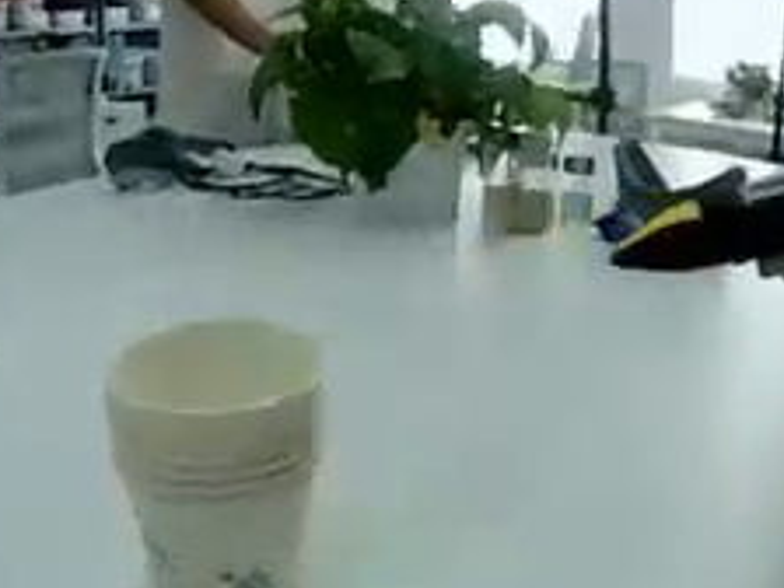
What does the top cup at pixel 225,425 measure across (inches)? Around 2.6in
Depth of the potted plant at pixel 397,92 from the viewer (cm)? Around 81.2cm
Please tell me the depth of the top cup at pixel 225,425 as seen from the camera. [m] Around 0.221m
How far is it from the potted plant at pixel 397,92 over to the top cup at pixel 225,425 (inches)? Around 26.7in
